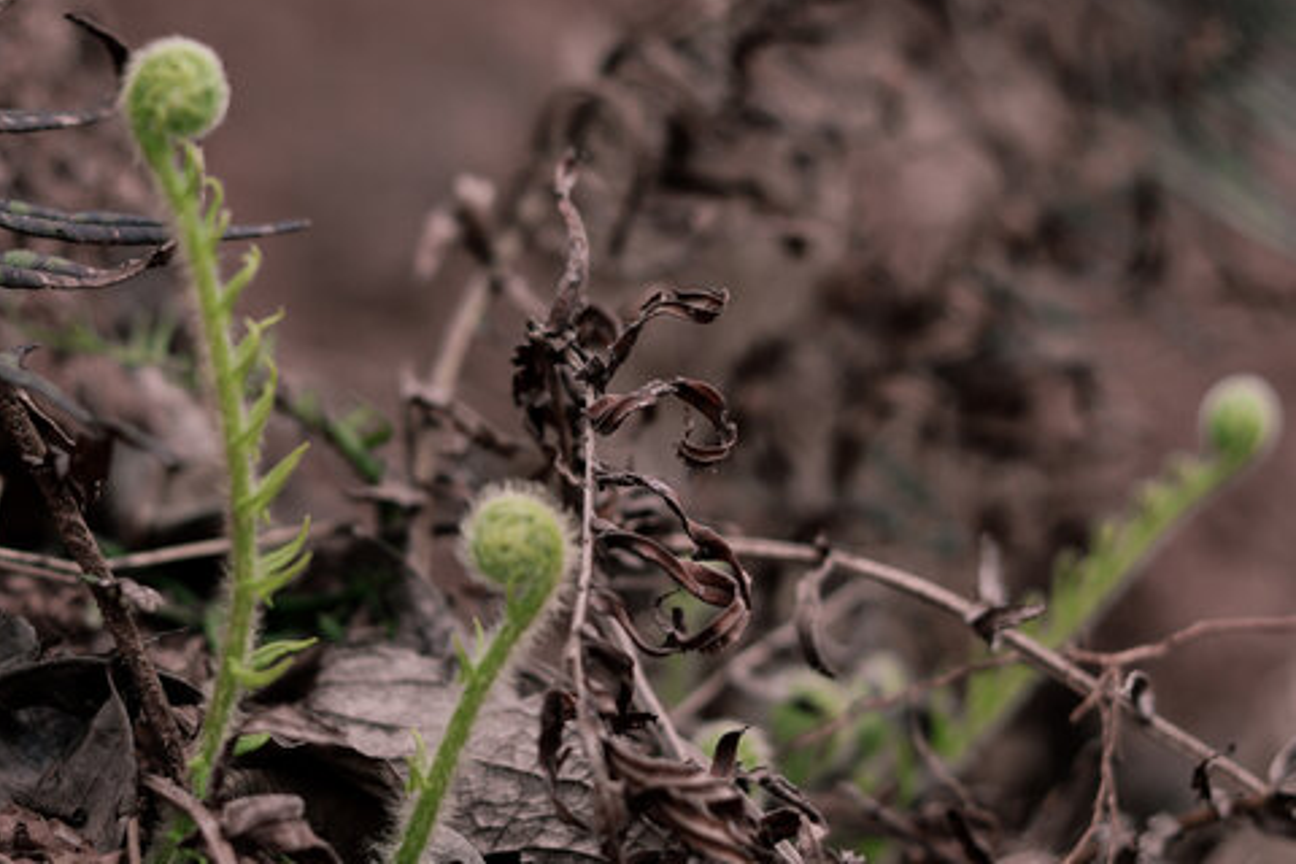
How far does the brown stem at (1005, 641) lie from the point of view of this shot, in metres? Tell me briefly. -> From the lens, the brown stem at (1005, 641) is about 0.359 metres away.
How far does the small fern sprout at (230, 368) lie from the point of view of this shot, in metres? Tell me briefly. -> From the lens, the small fern sprout at (230, 368) is about 0.264 metres away.
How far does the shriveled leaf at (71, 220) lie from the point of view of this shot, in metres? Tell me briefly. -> From the lens, the shriveled leaf at (71, 220) is about 0.284 metres away.
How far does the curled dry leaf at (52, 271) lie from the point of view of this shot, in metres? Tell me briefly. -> From the lens, the curled dry leaf at (52, 271) is about 0.279 metres away.
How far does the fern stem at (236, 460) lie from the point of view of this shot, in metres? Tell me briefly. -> From the lens, the fern stem at (236, 460) is about 0.266 metres away.
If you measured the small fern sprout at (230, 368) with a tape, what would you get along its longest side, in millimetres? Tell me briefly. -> Physically, the small fern sprout at (230, 368) is about 91 millimetres in length.
